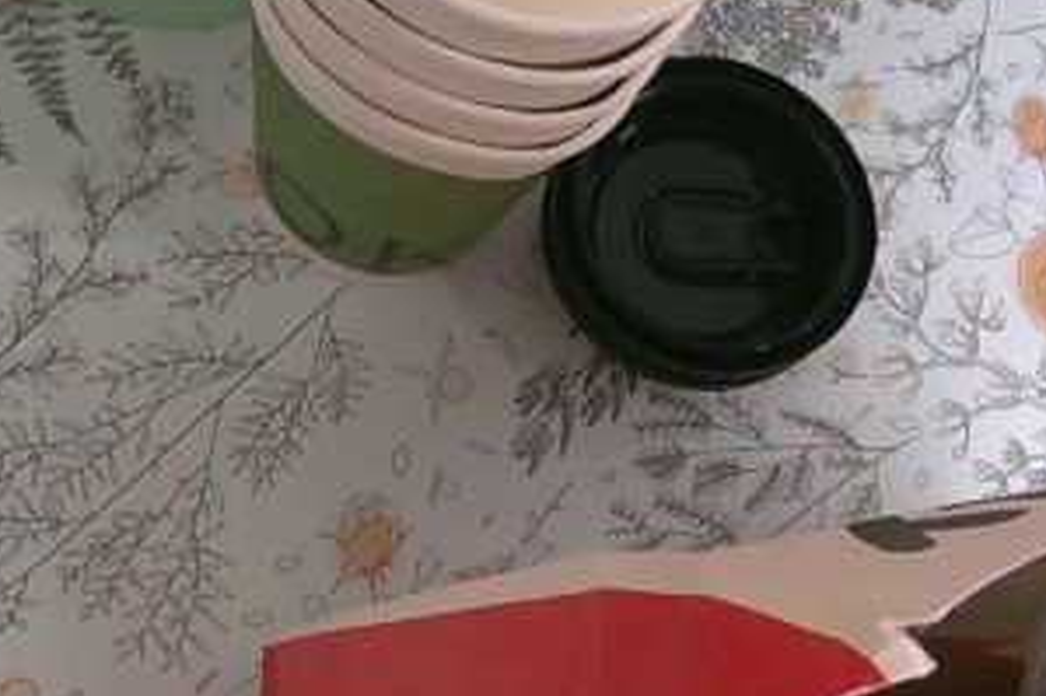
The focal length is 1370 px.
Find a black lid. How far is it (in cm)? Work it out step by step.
Location: (711, 236)
Edges: (599, 347), (827, 120)
Apparent span = sqrt((827 - 599)^2 + (347 - 120)^2) = 322 px
Physical span ≈ 9.1 cm
Distance from the camera = focal length * physical span / apparent span = 1370 * 9.1 / 322 = 38.7 cm
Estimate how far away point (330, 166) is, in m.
0.294
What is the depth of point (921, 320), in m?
0.417
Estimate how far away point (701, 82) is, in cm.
37.1
